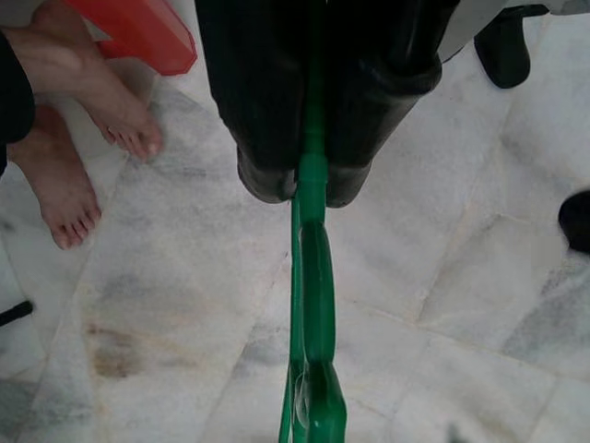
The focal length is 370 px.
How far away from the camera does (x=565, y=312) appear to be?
2.197 feet

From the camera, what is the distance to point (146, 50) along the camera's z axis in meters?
0.481

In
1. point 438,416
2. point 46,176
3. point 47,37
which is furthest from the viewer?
point 438,416

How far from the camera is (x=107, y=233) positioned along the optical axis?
62.9cm

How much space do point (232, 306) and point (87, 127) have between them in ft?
1.269

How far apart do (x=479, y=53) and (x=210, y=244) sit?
21.68 inches

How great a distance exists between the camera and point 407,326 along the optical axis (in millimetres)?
658

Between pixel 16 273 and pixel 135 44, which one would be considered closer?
pixel 135 44

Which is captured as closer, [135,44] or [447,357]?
[135,44]

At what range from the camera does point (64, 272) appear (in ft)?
2.091

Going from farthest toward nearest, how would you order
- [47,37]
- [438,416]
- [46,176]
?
[438,416] > [46,176] > [47,37]

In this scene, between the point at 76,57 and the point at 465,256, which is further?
the point at 465,256

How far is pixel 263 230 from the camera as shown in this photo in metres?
0.628

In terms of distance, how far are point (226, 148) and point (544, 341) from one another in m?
0.674

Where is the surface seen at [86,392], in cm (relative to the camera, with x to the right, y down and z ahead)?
(-38.3, 29.8, 66.4)

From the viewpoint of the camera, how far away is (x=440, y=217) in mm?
636

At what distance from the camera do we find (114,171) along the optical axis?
61.4cm

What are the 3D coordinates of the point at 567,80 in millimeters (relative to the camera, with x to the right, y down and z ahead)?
(458, -251, 613)

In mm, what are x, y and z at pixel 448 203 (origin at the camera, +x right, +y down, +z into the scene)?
(264, -44, 633)

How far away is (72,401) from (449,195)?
2.532ft

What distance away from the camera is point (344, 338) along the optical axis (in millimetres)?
656

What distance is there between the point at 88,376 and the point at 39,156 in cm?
39.3

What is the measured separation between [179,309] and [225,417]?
0.725 ft
